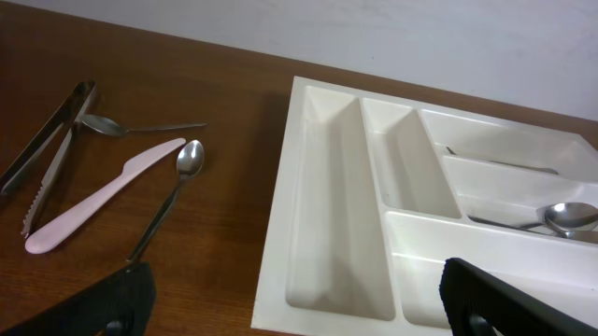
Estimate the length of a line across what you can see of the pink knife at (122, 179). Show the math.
Physical size ≈ 16.2 cm
Opposite edges: (29, 251), (175, 139)
Size in pixels = √((175 − 29)² + (251 − 139)²) = 184 px
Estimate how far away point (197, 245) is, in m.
0.26
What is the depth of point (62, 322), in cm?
6.0
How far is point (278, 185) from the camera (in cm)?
25.0
